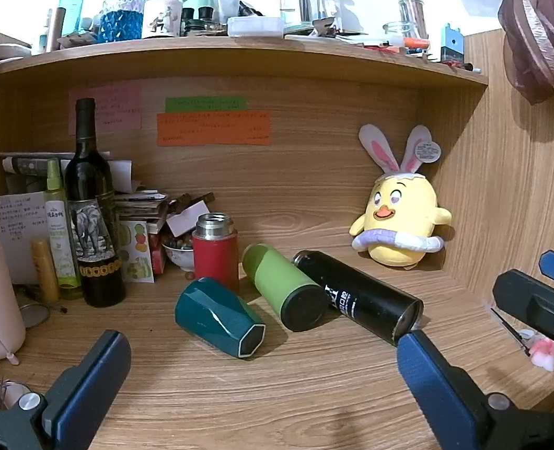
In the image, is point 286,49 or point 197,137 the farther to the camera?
point 197,137

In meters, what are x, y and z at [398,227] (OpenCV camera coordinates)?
(0.212, 0.002, 0.531)

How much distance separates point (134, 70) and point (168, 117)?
12.6 cm

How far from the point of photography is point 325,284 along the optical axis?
429 millimetres

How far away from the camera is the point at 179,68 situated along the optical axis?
17.28 inches

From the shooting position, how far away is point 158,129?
0.543 m

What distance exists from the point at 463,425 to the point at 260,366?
292 mm

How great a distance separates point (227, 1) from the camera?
0.406 m

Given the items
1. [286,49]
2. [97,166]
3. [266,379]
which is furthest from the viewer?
[97,166]

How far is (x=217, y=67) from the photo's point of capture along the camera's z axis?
1.479 ft

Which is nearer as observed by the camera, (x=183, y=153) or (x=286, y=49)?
(x=286, y=49)

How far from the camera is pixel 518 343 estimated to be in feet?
1.097

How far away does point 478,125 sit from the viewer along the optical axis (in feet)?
1.479

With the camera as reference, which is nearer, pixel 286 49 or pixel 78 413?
pixel 78 413

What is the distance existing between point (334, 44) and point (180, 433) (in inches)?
17.90

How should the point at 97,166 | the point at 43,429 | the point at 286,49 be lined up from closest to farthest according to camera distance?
the point at 43,429 → the point at 286,49 → the point at 97,166

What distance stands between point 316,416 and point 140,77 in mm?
569

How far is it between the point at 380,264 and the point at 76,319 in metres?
0.537

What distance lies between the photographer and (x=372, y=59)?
368 millimetres

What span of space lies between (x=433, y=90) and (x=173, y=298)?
620mm

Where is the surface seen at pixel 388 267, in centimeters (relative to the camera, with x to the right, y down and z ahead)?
(21.6, 8.1, 58.9)

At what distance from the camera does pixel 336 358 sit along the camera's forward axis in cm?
34.2

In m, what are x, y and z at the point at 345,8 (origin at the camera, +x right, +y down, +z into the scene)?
(0.147, -0.459, 0.555)
